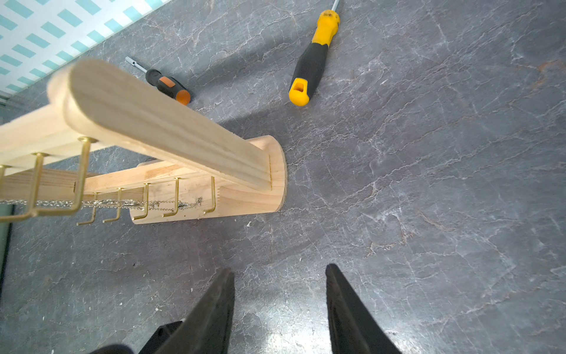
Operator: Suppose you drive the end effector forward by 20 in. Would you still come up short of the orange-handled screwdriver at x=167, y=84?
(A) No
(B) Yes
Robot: (A)
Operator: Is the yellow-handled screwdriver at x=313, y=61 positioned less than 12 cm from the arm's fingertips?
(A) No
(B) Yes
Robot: (A)
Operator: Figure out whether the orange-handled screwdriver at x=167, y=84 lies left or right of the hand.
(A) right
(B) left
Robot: (B)
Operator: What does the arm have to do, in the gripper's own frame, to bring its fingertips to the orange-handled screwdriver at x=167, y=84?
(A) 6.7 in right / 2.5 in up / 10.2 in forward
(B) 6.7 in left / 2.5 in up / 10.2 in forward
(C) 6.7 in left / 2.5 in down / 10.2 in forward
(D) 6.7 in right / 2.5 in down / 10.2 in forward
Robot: (B)
